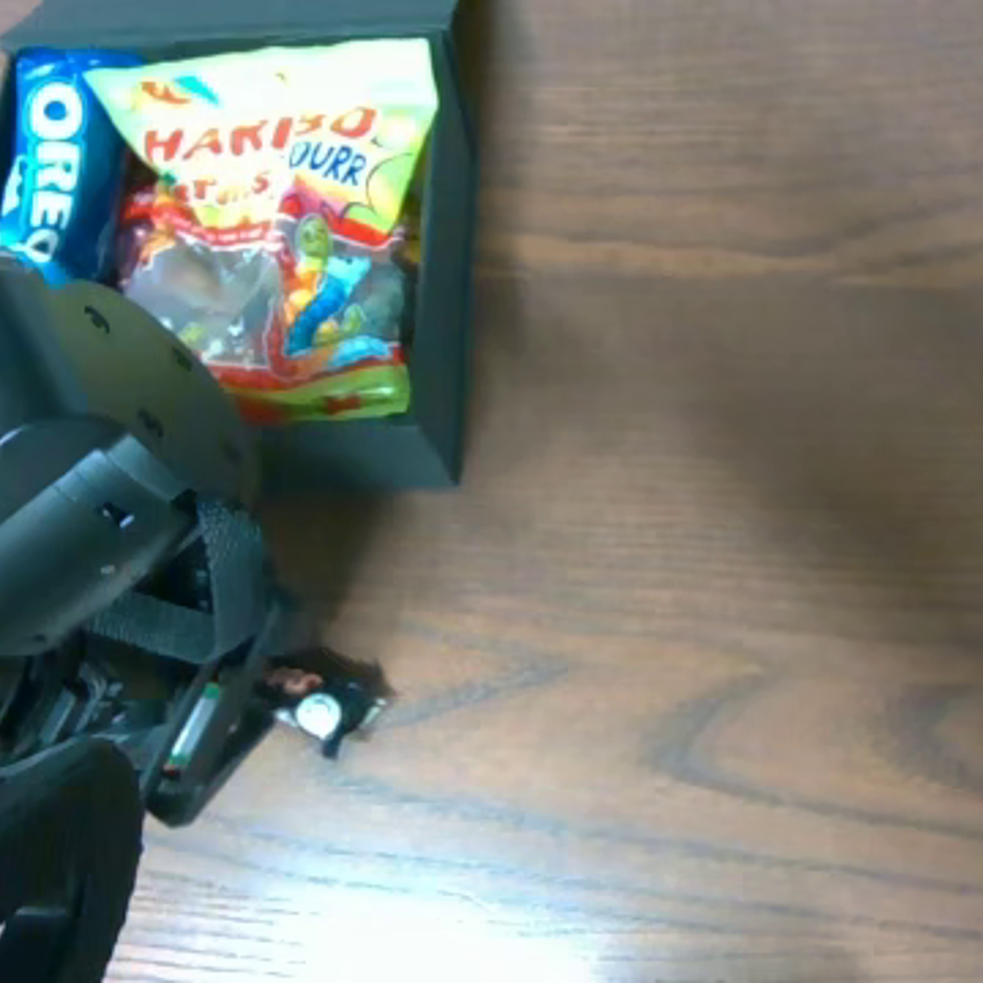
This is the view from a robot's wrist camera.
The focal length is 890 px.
what's the side-to-side gap from the fingers to the Haribo bag near (279,132)
left: 11.4 cm
Current distance from fingertips to the Oreo packet near (66,167)?
approx. 36.7 cm
Say the depth of the Haribo bag near (279,132).
approx. 35.3 cm
How much should the hand move up or down, in its own frame, to line up with the Haribo bag near (279,132)?
up: 5.4 cm
